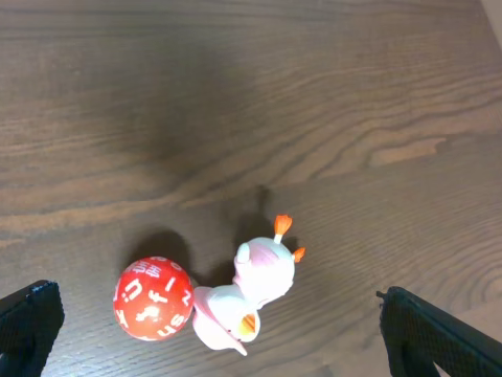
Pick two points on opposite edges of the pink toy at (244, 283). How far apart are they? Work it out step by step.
Physical size: about 12.7 cm
Endpoints: (206, 344), (289, 216)
Apparent size = sqrt((289 - 206)^2 + (344 - 216)^2) = 153 px
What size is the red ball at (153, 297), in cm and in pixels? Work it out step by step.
Physical size: about 6.1 cm
Endpoints: (153, 257), (153, 339)
Apparent size = 339 - 257 = 82 px
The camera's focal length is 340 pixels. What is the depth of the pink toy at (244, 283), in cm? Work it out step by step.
Distance = focal length * physical size / apparent size = 340 * 12.7 / 153 = 28.2 cm
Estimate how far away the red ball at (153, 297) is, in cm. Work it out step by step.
Distance = focal length * physical size / apparent size = 340 * 6.1 / 82 = 25.3 cm
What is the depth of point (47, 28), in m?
0.339
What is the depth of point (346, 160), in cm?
38.4
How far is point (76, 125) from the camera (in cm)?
32.5
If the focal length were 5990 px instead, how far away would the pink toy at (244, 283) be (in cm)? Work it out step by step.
Distance = focal length * physical size / apparent size = 5990 * 12.7 / 153 = 497.2 cm
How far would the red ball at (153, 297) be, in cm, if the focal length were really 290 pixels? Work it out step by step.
Distance = focal length * physical size / apparent size = 290 * 6.1 / 82 = 21.6 cm
